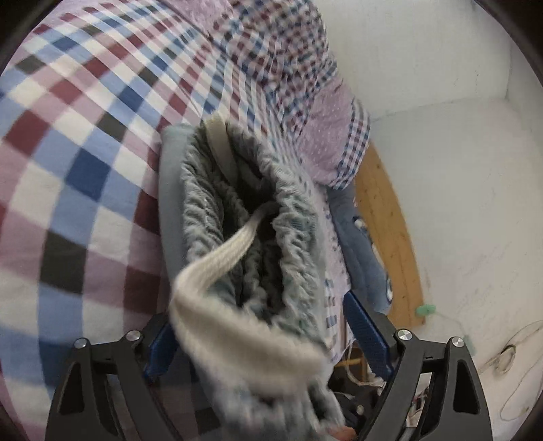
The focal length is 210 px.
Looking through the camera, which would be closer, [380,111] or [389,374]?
[389,374]

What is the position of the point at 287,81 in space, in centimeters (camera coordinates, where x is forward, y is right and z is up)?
(56.8, 6.9, 52.2)

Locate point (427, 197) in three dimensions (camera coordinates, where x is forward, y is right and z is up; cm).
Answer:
(103.6, 102.0, 24.3)

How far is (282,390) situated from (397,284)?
118.0cm

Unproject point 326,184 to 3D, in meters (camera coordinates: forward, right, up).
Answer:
(0.880, 0.262, 0.227)

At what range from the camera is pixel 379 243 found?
1.095 meters

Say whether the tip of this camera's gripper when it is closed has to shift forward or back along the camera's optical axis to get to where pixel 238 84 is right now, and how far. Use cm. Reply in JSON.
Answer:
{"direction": "forward", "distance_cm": 22.3}

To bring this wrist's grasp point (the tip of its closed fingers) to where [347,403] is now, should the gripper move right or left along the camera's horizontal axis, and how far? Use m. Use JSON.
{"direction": "right", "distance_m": 0.056}

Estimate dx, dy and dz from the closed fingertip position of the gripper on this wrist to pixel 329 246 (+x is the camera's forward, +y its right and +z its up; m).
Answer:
(0.582, 0.215, -0.004)

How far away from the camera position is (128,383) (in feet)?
0.135

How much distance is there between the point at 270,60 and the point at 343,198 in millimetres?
751

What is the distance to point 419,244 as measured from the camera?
0.998 meters

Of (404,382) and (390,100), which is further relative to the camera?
(390,100)

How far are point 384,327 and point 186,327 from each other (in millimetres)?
80

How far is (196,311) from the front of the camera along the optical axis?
0.069 meters

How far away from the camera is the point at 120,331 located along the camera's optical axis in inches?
3.26

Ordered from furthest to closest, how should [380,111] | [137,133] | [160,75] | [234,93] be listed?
[380,111]
[234,93]
[160,75]
[137,133]

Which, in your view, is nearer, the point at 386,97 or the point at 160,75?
the point at 160,75

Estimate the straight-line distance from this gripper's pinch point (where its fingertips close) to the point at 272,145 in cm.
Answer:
37.4

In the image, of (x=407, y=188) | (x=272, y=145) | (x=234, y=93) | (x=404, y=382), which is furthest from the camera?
(x=407, y=188)

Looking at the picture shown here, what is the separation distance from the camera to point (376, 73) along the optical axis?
0.945m

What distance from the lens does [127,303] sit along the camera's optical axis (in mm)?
92

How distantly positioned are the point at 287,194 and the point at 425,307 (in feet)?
3.918

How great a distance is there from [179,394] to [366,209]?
51.47 inches

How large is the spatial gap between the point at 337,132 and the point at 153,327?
942 millimetres

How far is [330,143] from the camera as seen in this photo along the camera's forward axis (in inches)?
31.21

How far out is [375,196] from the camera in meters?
1.182
